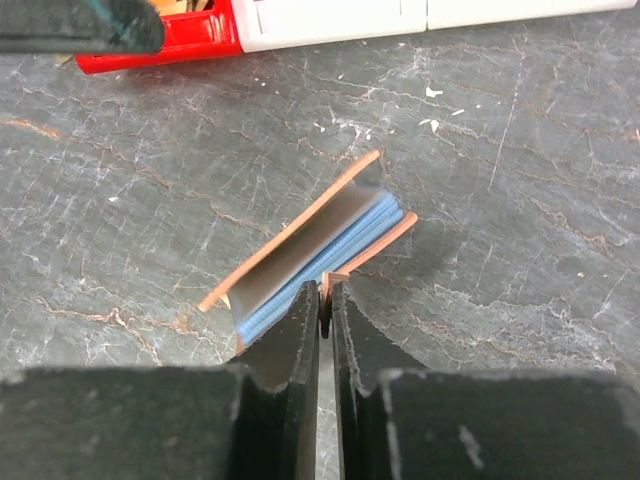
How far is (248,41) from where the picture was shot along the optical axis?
0.919ft

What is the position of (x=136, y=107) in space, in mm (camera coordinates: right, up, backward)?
(-136, 98, -323)

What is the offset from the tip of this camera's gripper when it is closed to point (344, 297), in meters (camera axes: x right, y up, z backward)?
(0.005, 0.001, 0.026)

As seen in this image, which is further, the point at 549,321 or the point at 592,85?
the point at 592,85

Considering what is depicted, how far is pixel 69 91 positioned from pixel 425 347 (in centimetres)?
32.7

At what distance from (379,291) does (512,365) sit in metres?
0.08

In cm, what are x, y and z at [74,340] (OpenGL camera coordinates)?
(-15.1, -6.2, -26.9)

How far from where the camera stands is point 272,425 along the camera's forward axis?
0.146 ft

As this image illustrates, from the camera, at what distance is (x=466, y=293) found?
0.767 feet

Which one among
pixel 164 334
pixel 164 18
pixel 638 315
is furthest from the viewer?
pixel 164 18

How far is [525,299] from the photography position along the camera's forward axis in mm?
227

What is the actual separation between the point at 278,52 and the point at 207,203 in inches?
4.92

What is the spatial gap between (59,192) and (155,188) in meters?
0.07

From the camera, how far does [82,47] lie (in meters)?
0.11

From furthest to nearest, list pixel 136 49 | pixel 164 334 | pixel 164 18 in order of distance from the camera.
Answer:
pixel 164 18 > pixel 164 334 > pixel 136 49

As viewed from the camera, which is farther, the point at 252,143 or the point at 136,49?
the point at 252,143

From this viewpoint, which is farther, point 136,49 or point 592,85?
point 592,85

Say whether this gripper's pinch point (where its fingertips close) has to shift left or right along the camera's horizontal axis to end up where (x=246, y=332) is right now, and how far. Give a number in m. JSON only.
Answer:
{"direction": "left", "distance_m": 0.035}

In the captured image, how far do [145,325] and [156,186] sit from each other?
0.09 m

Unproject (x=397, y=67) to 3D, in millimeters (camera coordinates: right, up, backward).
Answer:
(53, 117, -292)

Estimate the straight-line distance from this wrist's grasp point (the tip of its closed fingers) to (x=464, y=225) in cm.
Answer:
12.9

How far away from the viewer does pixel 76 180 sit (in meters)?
0.31

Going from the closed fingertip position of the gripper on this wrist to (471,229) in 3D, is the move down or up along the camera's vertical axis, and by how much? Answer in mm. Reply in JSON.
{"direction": "up", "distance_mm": 23}

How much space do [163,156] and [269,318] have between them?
0.560 feet

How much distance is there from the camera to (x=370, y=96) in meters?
0.29

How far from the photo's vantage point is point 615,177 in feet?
0.79

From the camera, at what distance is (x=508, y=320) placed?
22.5cm
